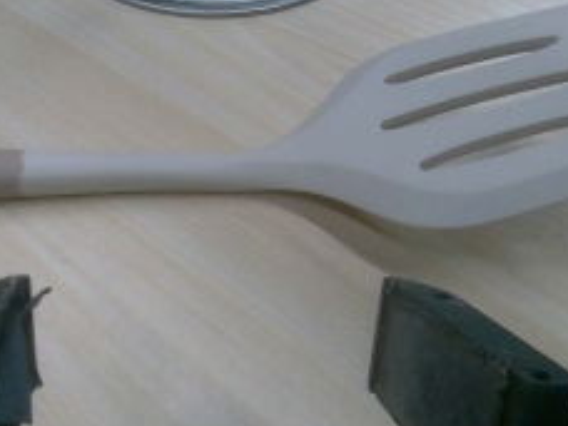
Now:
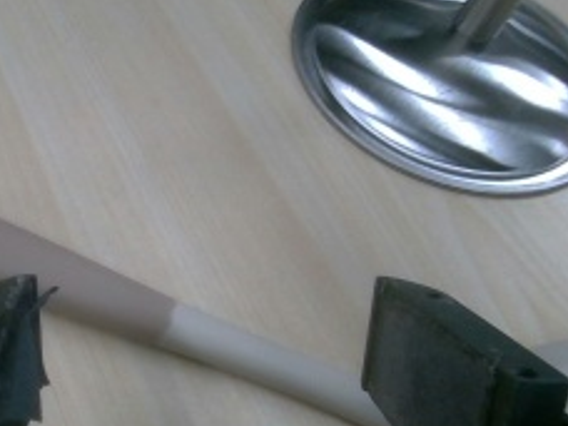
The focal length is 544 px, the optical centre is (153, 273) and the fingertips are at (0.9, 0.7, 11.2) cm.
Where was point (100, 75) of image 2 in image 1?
out of view
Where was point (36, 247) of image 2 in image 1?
out of view
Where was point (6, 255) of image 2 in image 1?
out of view
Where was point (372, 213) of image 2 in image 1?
[184, 50]
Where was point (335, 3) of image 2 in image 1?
out of view
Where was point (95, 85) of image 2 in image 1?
out of view
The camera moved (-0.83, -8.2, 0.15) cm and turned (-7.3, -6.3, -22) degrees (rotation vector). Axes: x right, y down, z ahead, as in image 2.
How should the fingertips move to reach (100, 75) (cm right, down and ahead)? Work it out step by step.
Match in image 1: out of view, so can't triangulate
Estimated depth ≈ 22.9 cm
Right of the camera = (x - centre x) · depth / focal length = (100 - 153) · 22.9 / 544 = -2.2 cm
Down from the camera = (y - centre y) · depth / focal length = (75 - 273) · 22.9 / 544 = -8.3 cm
Offset = (right, down, depth) - fingertips = (-2.2, -8.3, 22.9) - (0.9, 0.7, 11.2) = (-3.1, -9.0, 11.7) cm
Between the fingers? no
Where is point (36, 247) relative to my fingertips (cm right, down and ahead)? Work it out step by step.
Match in image 1: out of view, so can't triangulate
Estimated depth ≈ 18.0 cm
Right of the camera = (x - centre x) · depth / focal length = (36 - 153) · 18.0 / 544 = -3.9 cm
Down from the camera = (y - centre y) · depth / focal length = (247 - 273) · 18.0 / 544 = -0.9 cm
Offset = (right, down, depth) - fingertips = (-3.9, -0.9, 18.0) - (0.9, 0.7, 11.2) = (-4.8, -1.6, 6.8) cm
Between the fingers? no
